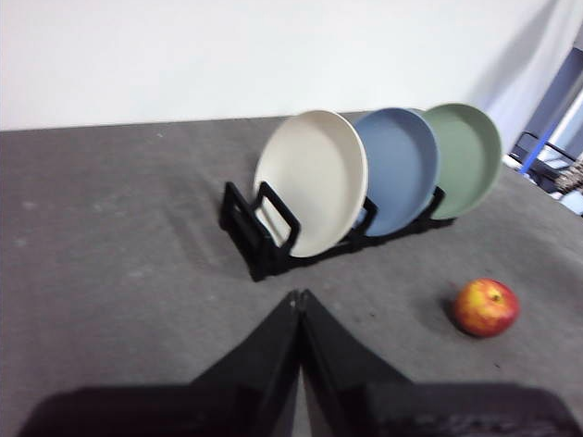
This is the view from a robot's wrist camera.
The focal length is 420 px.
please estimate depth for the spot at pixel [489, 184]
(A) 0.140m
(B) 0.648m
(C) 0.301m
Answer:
(B)
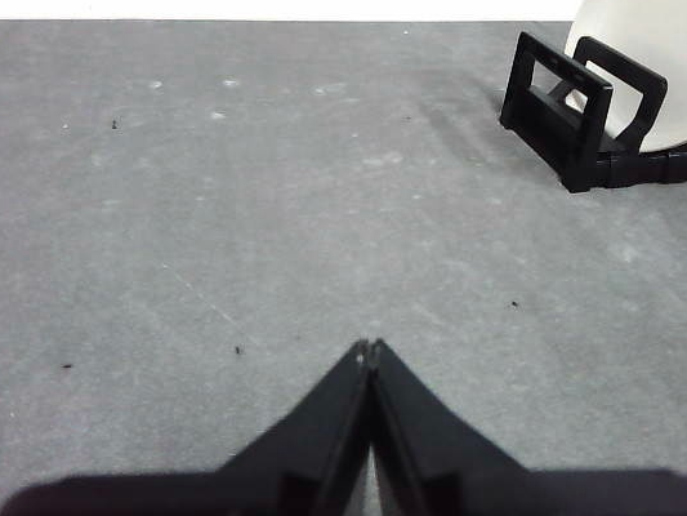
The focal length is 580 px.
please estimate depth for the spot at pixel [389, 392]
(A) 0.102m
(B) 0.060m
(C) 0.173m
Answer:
(A)
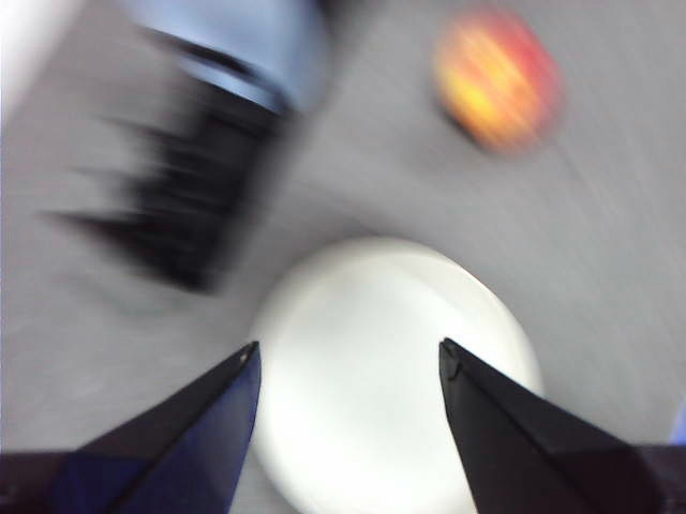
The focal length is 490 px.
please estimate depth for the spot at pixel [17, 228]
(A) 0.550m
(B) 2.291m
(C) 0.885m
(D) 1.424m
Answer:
(A)
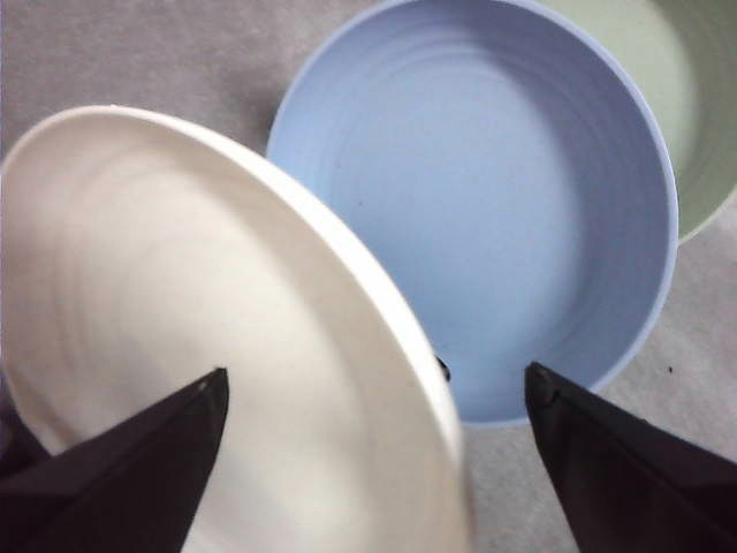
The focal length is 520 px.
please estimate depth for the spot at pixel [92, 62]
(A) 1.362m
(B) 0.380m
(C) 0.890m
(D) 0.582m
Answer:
(B)
